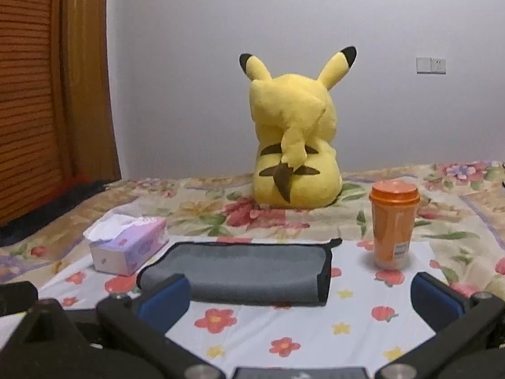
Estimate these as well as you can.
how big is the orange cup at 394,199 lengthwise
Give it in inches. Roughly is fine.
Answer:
6 inches
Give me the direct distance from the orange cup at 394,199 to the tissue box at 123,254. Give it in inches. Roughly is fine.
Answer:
18 inches
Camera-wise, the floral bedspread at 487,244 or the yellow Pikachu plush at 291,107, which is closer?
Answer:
the floral bedspread
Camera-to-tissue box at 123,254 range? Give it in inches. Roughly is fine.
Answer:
20 inches
